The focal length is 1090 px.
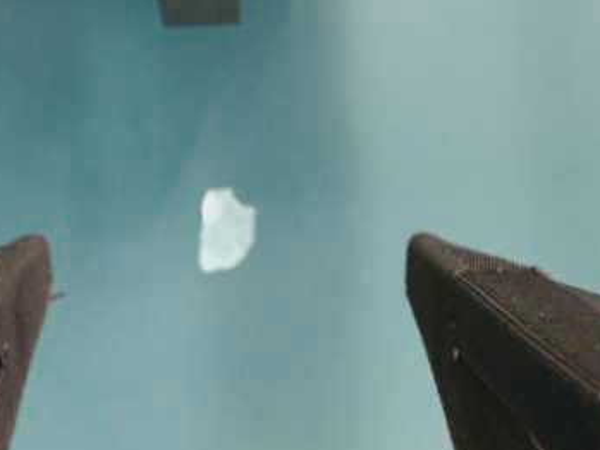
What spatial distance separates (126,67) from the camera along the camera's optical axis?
243mm

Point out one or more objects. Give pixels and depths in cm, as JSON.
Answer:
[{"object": "small pale scrap", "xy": [226, 231], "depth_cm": 24.1}]

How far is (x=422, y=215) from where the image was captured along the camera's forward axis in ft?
0.799

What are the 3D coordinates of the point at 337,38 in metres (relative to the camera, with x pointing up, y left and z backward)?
(0.042, -0.009, -0.246)

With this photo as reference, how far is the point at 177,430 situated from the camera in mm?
236

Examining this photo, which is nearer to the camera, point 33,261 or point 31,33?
point 33,261

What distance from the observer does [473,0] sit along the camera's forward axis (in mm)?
249

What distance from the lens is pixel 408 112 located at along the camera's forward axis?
0.246 m

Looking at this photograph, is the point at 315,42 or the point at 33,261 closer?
the point at 33,261

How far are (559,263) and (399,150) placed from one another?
4.3cm

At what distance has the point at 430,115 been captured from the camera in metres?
0.246

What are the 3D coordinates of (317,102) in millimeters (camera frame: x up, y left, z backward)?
(27, -4, -245)

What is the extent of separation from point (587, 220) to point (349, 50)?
2.55 inches

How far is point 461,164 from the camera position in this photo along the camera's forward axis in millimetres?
245

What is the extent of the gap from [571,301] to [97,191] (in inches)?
5.34

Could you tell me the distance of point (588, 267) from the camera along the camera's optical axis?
24.5 cm
